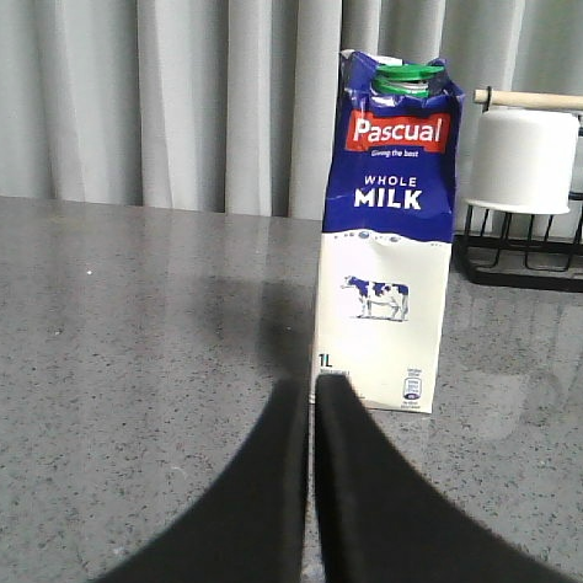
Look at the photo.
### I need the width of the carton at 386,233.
Roughly 7.0 centimetres

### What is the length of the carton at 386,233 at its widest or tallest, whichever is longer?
Roughly 19.2 centimetres

